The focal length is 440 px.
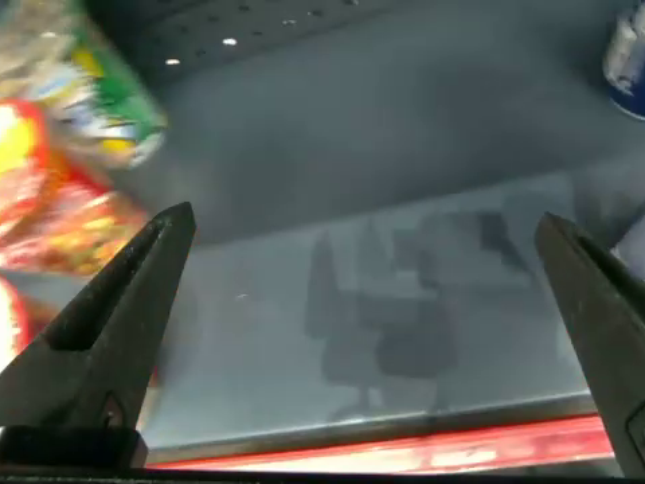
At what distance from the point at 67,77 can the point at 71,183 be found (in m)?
0.08

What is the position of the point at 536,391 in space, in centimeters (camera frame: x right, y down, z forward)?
(10.5, 7.3, 21.1)

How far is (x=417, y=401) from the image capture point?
226mm

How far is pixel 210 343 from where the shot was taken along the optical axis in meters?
0.28

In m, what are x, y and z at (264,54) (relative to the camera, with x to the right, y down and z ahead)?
(-0.046, -0.148, 0.349)

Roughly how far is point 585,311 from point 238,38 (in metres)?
0.33

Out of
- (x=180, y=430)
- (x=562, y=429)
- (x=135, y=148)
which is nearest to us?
(x=562, y=429)

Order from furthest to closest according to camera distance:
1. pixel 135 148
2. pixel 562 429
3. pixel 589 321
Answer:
pixel 135 148
pixel 562 429
pixel 589 321

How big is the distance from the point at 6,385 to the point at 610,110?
0.990ft

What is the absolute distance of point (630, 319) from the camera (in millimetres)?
85

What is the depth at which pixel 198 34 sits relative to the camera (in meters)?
0.34

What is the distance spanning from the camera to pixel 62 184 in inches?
9.37

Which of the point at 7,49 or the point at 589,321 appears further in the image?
the point at 7,49

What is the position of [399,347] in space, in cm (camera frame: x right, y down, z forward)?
(4.3, 5.8, 24.0)

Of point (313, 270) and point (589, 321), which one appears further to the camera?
point (313, 270)

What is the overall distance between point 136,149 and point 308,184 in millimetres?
143

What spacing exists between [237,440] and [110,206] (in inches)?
6.39

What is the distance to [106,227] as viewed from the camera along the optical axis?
280 mm

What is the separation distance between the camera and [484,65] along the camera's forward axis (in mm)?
286

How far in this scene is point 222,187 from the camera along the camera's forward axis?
0.32m

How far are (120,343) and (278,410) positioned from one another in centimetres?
17.8

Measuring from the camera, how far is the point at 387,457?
21.9cm
